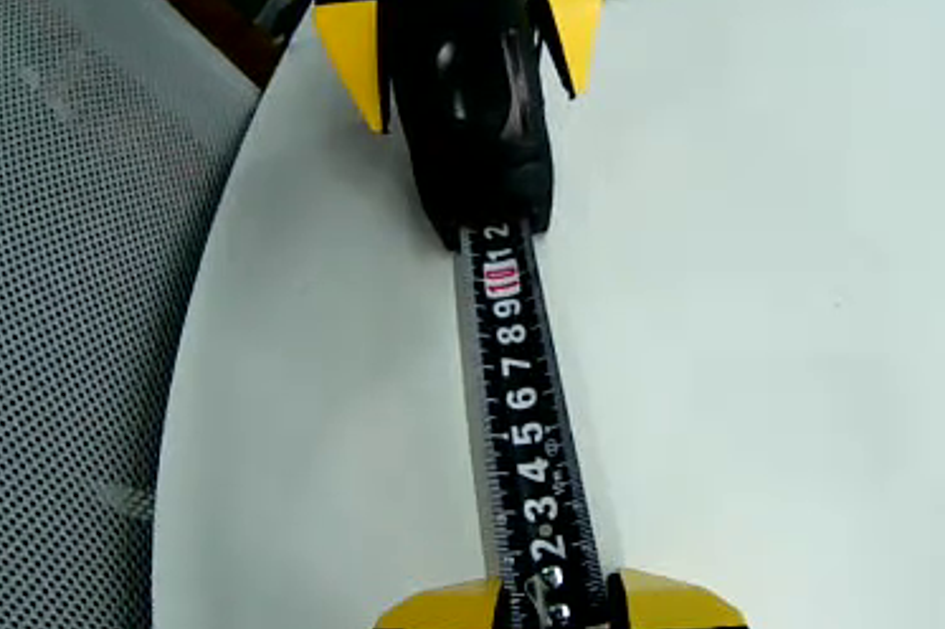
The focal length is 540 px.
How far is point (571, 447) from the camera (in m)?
0.13
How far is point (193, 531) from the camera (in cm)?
13.8
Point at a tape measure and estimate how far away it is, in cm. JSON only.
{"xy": [543, 546], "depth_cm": 11.8}
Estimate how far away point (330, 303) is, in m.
0.18
